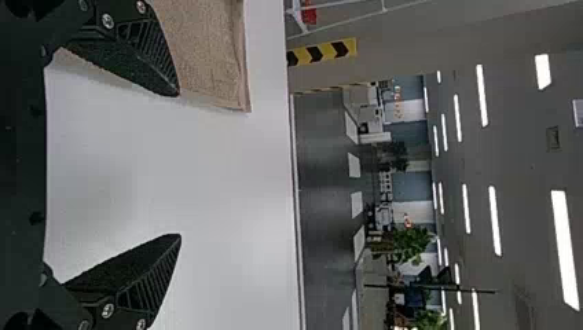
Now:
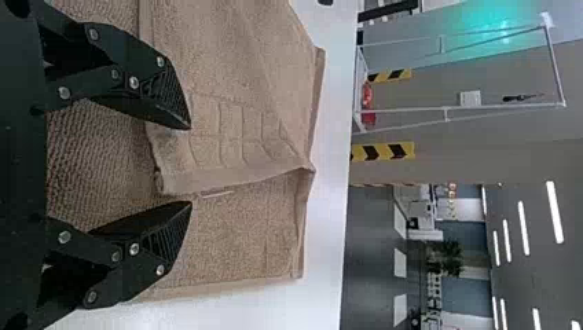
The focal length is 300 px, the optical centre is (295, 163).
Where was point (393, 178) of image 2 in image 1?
[340, 80]
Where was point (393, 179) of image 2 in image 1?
[340, 82]
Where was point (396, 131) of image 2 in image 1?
[337, 27]
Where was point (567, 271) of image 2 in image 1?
[488, 148]
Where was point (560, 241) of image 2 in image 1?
[485, 124]
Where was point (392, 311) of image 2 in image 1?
[350, 206]
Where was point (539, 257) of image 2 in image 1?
[469, 142]
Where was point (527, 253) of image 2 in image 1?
[460, 141]
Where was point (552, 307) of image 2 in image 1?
[476, 179]
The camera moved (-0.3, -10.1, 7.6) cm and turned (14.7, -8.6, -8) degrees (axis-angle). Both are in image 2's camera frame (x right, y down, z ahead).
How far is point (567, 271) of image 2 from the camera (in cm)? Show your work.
In image 1: (488, 148)
Lens distortion: small
With the camera's turn undone = (488, 148) rotated by (-14.7, 8.6, 8) degrees = (562, 264)
Shift in y = 264 - 271 = -7 px, too small to triangulate
Estimated depth ~ 470.7 cm
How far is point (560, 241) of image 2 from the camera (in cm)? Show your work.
In image 1: (485, 124)
Lens distortion: small
With the camera's turn undone = (485, 124) rotated by (-14.7, 8.6, 8) degrees = (557, 235)
Shift in y = 235 - 241 = -6 px, too small to triangulate
Estimated depth ~ 484.4 cm
